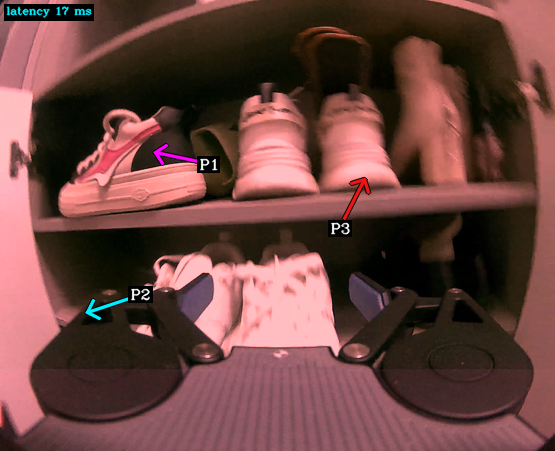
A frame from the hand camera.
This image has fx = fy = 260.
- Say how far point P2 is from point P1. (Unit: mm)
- Around 174 mm.
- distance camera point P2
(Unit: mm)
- 68 mm or so.
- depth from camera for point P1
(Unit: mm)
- 208 mm from the camera.
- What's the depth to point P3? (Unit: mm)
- Approximately 200 mm.
